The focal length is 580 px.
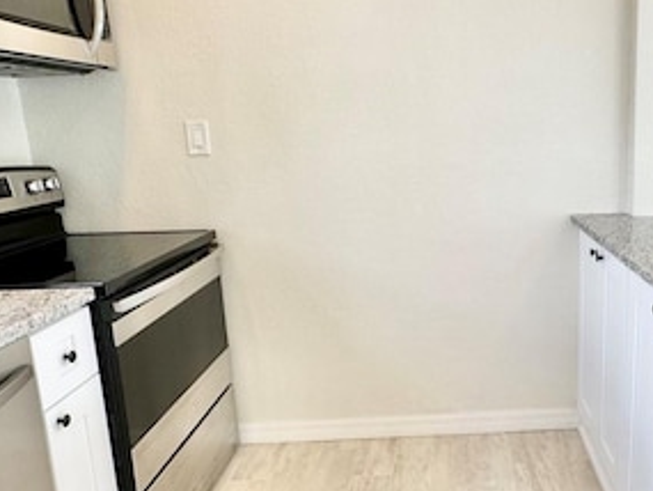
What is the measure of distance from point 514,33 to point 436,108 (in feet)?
1.29

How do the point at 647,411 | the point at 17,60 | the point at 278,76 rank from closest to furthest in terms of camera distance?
the point at 647,411
the point at 17,60
the point at 278,76

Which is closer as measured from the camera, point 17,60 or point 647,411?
point 647,411

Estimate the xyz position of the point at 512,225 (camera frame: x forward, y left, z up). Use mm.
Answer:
(2157, -734, 76)

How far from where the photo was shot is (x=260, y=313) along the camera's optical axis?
242 centimetres

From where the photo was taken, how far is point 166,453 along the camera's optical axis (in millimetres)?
1912

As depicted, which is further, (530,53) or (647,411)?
(530,53)

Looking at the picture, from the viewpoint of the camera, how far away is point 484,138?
2112mm

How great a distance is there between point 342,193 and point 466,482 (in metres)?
1.14

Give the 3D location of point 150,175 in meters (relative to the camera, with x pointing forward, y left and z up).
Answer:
(2.36, 0.60, 0.26)

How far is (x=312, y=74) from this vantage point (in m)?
2.18

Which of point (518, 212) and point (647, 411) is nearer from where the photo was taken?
point (647, 411)

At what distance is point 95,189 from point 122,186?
10 cm

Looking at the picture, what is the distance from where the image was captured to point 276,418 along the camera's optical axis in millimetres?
2511

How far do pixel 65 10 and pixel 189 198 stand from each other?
705 mm

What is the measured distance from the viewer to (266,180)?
7.52 feet

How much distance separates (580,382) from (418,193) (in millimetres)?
986

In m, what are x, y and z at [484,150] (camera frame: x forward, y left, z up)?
(2.12, -0.61, 0.36)

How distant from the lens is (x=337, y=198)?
2.26 meters

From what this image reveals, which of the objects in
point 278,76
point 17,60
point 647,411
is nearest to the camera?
point 647,411

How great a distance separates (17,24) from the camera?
5.82 feet

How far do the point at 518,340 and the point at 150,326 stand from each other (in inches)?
52.2

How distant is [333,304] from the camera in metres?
2.36
